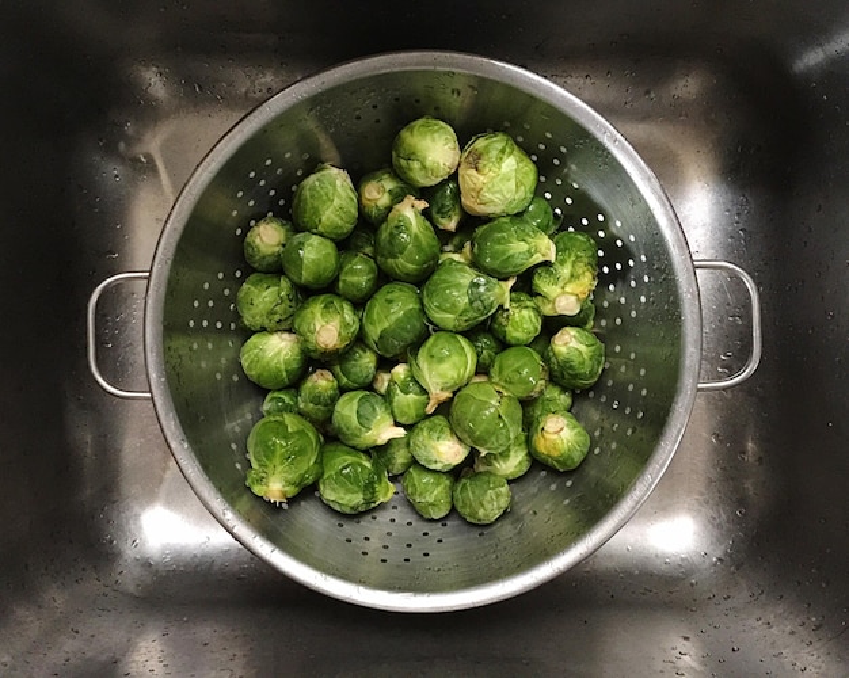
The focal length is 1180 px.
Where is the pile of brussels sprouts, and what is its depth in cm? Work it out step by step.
Location: (419, 332)
Endpoints: (342, 511), (505, 133)
Span in pixels = sqrt((505 - 342)**2 + (511 - 133)**2) = 412 px
Actual span ~ 21.4 cm
Depth = focal length * actual span / span in pixels = 1180 * 21.4 / 412 = 61.3 cm
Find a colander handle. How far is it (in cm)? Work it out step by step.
Location: (754, 324)
Endpoints: (735, 265), (741, 383)
Span in pixels = sqrt((741 - 735)**2 + (383 - 265)**2) = 118 px
Actual span ~ 6.1 cm
Depth = focal length * actual span / span in pixels = 1180 * 6.1 / 118 = 61.0 cm
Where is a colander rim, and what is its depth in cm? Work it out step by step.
Location: (616, 152)
Endpoints: (323, 591), (526, 71)
Span in pixels = sqrt((526 - 323)**2 + (591 - 71)**2) = 558 px
Actual span ~ 27.3 cm
Depth = focal length * actual span / span in pixels = 1180 * 27.3 / 558 = 57.7 cm
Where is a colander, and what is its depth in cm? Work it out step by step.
Location: (360, 144)
Endpoints: (110, 280), (745, 377)
Span in pixels = sqrt((745 - 110)**2 + (377 - 280)**2) = 642 px
Actual span ~ 32.5 cm
Depth = focal length * actual span / span in pixels = 1180 * 32.5 / 642 = 59.7 cm
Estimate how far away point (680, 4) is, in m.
0.668
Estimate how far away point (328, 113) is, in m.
0.600
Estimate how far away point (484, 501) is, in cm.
60.5
